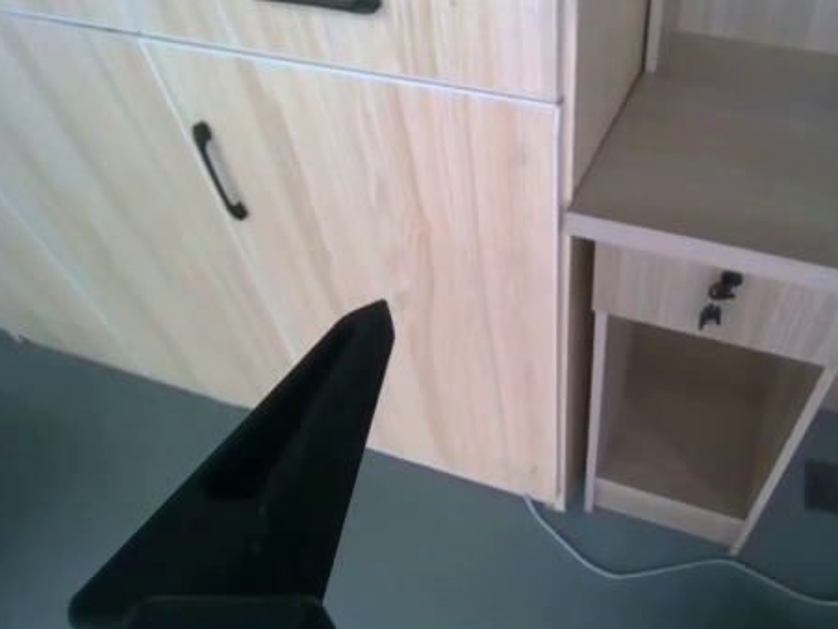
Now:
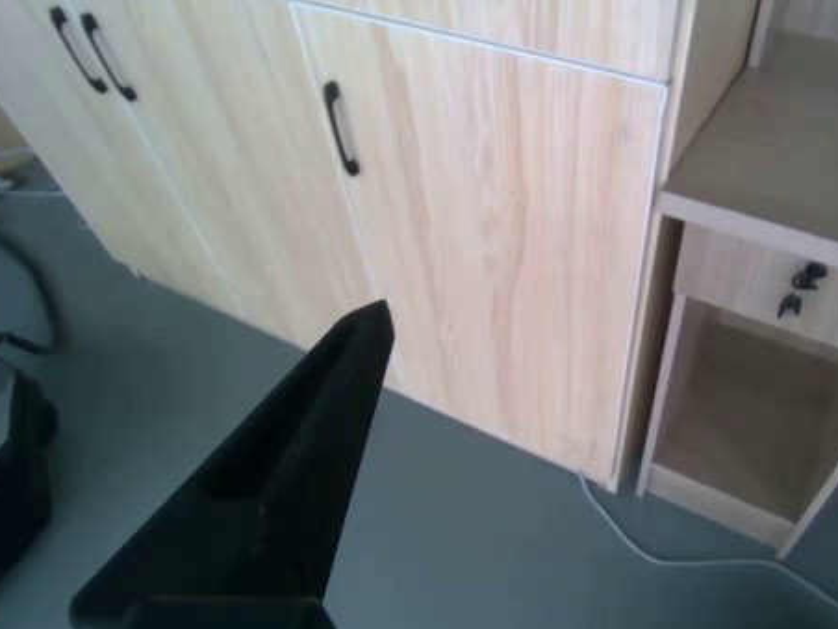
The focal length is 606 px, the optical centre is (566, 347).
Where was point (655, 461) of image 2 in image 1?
[599, 476]
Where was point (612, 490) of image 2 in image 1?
[560, 509]
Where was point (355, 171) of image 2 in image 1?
[242, 215]
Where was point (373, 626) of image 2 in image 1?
out of view
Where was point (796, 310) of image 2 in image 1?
[717, 320]
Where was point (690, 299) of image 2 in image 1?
[612, 317]
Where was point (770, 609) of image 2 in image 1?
[729, 609]
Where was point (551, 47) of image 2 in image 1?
[432, 73]
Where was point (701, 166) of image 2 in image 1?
[606, 182]
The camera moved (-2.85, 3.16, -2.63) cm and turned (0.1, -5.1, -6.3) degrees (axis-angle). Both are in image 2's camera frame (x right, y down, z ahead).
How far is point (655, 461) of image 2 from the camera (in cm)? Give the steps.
Match in image 1: (599, 476)
Lens distortion: small
Corrected for the turn = (599, 476) rotated by (-0.1, 5.1, 6.3) degrees = (639, 484)
Shift in y = 484 - 461 = 23 px
Pixels from centre = 484 - 347 = 137 px
Depth = (focal length · move down - pixels from centre · move ahead) / shift = (606 · 3.16 - 137 · (-2.63)) / 23 = (1914.96 - (-360.31)) / 23 = 2275.27 / 23 = 98.9 cm
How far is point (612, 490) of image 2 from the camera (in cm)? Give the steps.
Match in image 1: (560, 509)
Lens distortion: small
Corrected for the turn = (560, 509) rotated by (-0.1, 5.1, 6.3) degrees = (596, 512)
Shift in y = 512 - 490 = 22 px
Pixels from centre = 512 - 347 = 165 px
Depth = (focal length · move down - pixels from centre · move ahead) / shift = (606 · 3.16 - 165 · (-2.63)) / 22 = (1914.96 - (-433.95)) / 22 = 2348.91 / 22 = 106.8 cm
